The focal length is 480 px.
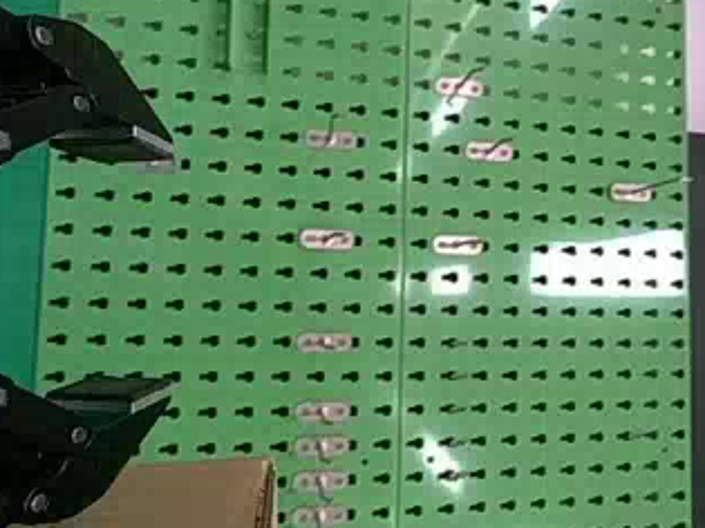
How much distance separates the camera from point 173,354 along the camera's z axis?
75.3cm

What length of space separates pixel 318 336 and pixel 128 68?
1.690 ft

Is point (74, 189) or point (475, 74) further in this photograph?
point (475, 74)

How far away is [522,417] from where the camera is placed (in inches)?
31.84

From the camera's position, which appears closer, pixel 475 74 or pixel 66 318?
pixel 66 318

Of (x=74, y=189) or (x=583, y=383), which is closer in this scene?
(x=74, y=189)

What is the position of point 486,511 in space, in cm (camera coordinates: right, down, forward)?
(22.6, 41.6, 79.3)

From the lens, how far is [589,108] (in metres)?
0.855

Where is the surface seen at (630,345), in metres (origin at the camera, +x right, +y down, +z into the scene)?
(0.502, 0.148, 0.843)

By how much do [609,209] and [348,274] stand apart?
488 millimetres

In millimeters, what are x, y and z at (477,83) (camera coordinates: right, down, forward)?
(219, -314, 833)

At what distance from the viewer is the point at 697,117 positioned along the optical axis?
99.0 centimetres

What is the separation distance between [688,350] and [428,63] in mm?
699

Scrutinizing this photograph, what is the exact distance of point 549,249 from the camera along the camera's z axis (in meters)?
0.830

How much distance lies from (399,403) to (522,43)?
66.6 cm

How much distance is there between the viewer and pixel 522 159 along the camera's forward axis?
2.732 ft

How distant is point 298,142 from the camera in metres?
0.791

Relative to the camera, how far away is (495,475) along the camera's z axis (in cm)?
79.9

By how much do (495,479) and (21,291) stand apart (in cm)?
80.0

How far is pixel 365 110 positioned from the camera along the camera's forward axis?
0.808 m

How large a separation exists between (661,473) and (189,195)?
37.23 inches
